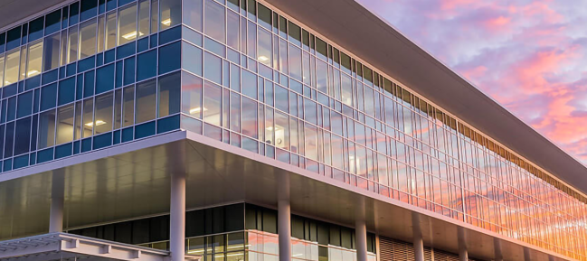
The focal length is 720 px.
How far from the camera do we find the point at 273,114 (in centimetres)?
3345

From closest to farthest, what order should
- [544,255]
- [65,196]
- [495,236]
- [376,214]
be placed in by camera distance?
[65,196] → [376,214] → [495,236] → [544,255]

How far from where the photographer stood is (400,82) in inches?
1796

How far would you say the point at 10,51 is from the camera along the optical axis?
3522 centimetres

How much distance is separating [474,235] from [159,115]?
100ft

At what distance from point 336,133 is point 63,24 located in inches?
585

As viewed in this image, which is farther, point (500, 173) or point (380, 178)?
point (500, 173)

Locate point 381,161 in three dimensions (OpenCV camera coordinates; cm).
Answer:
(498, 177, 4187)

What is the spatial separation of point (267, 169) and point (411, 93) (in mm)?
17477

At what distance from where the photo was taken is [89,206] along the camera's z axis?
3874 cm

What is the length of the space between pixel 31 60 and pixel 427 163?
1001 inches

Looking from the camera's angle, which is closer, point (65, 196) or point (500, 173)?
point (65, 196)

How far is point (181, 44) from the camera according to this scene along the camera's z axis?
29.0 metres

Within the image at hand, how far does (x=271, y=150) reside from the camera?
32760 mm

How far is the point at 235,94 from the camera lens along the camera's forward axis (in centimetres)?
3130

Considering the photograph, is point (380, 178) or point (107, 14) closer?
point (107, 14)

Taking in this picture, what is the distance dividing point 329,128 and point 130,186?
10.6 metres

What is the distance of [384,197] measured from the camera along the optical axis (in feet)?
132

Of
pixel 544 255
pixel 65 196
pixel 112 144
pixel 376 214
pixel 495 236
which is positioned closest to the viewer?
pixel 112 144

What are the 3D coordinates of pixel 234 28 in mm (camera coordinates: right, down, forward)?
(-2637, -4565, 32259)

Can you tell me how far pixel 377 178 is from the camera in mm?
41219

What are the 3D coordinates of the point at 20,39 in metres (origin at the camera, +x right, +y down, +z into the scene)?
(-13.60, -4.58, 35.02)

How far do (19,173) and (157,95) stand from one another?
842 centimetres
